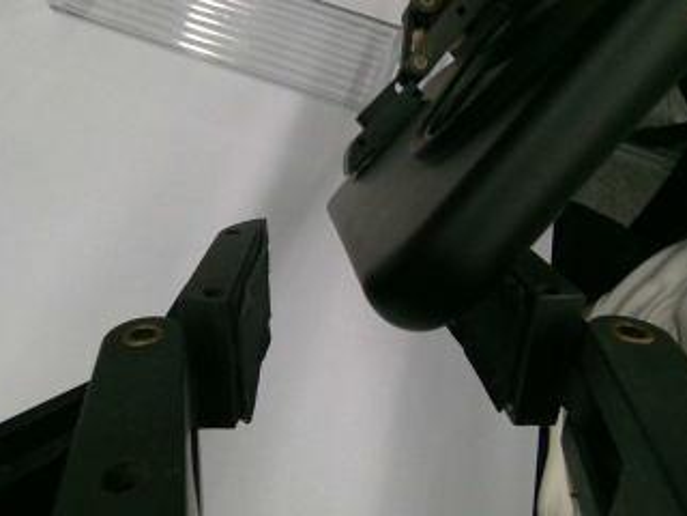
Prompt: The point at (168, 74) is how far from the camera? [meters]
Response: 0.319 meters

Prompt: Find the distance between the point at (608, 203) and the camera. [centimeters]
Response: 113.2 centimeters

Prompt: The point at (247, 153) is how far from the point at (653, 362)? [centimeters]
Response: 27.0 centimeters

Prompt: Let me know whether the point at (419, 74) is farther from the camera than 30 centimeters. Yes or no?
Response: No

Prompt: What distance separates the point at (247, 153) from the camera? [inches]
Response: 11.9 inches

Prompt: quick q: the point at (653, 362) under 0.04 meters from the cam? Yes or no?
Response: No

